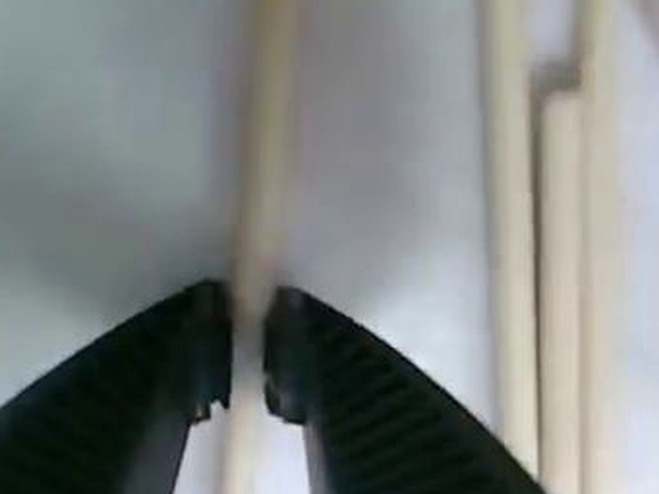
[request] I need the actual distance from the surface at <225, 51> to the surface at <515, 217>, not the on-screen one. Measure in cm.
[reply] 5.1 cm
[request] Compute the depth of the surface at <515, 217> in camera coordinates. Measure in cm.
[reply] 13.5 cm
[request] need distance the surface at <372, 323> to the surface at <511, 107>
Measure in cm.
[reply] 4.0 cm
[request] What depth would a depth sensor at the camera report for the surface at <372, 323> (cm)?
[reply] 14.0 cm
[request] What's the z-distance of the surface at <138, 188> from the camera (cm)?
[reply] 12.8 cm
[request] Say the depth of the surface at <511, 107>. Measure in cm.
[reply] 12.9 cm
